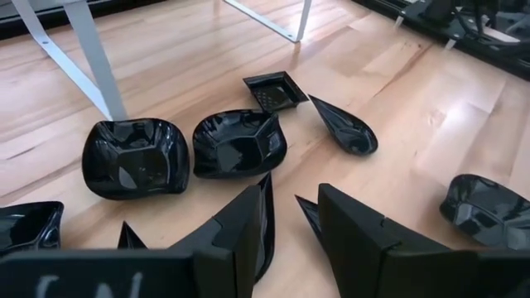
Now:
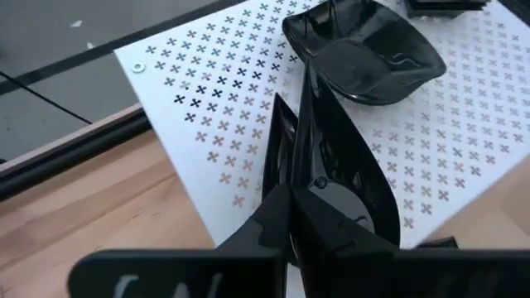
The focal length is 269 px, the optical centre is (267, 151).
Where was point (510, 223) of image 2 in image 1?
[331, 72]
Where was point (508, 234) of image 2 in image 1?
[330, 77]
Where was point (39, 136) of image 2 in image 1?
out of view
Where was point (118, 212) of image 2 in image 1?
out of view
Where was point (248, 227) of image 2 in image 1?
on the gripper
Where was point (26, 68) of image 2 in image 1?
out of view
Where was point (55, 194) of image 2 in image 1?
out of view
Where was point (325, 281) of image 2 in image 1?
on the gripper
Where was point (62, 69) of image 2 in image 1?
out of view
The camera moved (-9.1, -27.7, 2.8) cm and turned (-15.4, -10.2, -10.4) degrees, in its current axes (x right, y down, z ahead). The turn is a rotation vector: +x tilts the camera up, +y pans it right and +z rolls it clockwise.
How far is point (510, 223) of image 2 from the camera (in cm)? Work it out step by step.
In image 1: (331, 72)
Lens distortion: small
With the camera's turn undone = (331, 72) rotated by (15.4, 10.2, 10.4) degrees = (420, -3)
Disparity in y = -3 - 223 = -226 px
Pixels from centre = -3 - 151 = -154 px
Depth = (focal length * move down - pixels from centre * move ahead) / disparity = (269 * (-27.7) - (-154) * 2.8) / (-226) = (-7451.3 - (-431.2)) / (-226) = -7020.1 / (-226) = 31.1 cm
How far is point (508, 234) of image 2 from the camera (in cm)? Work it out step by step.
In image 1: (330, 77)
Lens distortion: small
With the camera's turn undone = (330, 77) rotated by (15.4, 10.2, 10.4) degrees = (417, 3)
Disparity in y = 3 - 234 = -231 px
Pixels from centre = 3 - 151 = -148 px
Depth = (focal length * move down - pixels from centre * move ahead) / disparity = (269 * (-27.7) - (-148) * 2.8) / (-231) = (-7451.3 - (-414.4)) / (-231) = -7036.9 / (-231) = 30.5 cm
